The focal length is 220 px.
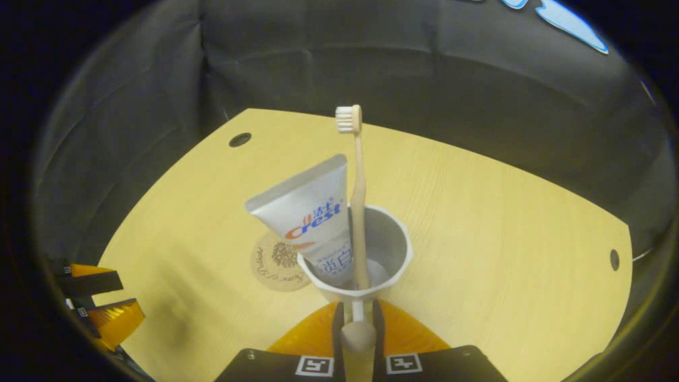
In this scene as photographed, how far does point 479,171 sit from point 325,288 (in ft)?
1.10

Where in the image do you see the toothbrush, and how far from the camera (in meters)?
[358,208], 0.146 meters

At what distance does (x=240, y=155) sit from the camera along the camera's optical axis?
1.414 feet

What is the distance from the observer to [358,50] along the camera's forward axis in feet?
1.16

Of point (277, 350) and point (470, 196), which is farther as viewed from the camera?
point (470, 196)

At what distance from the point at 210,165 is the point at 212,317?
0.35 metres

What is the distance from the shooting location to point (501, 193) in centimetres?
27.9

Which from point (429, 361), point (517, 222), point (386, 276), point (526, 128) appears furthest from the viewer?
point (526, 128)

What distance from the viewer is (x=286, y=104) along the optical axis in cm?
55.9

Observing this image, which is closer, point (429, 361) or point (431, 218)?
point (429, 361)

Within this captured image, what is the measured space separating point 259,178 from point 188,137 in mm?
604

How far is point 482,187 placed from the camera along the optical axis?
0.29m

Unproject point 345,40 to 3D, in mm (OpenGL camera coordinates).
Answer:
(3, 353, -345)

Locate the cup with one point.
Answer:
(389, 251)

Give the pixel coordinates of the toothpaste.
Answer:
(308, 215)

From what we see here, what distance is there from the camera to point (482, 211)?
26.3 cm

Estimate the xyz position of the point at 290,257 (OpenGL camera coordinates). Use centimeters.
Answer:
(-6.3, -9.3, -25.7)

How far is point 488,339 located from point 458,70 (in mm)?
453

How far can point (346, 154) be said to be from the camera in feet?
1.26

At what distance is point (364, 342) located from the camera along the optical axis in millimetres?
91
